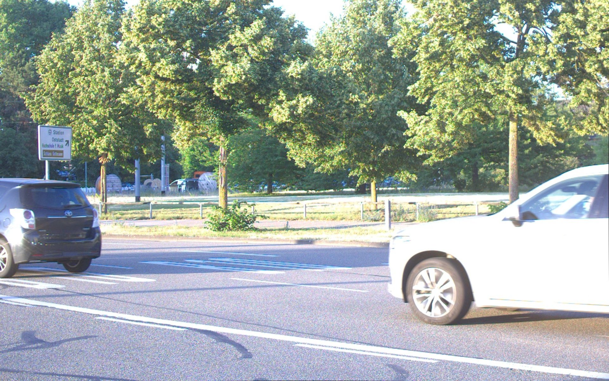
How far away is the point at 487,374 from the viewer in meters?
8.80

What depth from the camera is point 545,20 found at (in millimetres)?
24942

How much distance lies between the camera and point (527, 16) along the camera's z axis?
24625 mm

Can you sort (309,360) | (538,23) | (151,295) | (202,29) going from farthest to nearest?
(202,29) > (538,23) > (151,295) > (309,360)

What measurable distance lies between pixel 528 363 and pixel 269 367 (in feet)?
7.34

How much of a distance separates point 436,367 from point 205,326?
3271 mm

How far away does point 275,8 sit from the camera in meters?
33.7

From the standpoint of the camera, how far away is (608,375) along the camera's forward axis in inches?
347

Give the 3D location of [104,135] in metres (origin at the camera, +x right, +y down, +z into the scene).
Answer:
(-8.18, -2.11, 44.82)

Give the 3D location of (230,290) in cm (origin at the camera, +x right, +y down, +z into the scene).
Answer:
(-103, 147, 1553)

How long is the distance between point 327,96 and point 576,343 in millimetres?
23614

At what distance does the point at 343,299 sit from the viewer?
1446 cm

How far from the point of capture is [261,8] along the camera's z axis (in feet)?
113

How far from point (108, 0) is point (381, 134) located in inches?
550

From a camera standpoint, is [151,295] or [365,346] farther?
[151,295]

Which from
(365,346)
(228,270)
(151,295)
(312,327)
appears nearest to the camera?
(365,346)

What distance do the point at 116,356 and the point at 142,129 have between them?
36.5 m

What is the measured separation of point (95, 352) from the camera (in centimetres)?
983

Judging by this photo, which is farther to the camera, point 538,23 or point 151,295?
point 538,23

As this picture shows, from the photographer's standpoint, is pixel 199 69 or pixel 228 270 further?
pixel 199 69

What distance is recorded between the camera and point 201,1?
3225 centimetres

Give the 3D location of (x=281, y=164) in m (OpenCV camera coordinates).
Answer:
(-1.48, -1.57, 78.25)

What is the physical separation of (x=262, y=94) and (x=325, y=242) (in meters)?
8.13
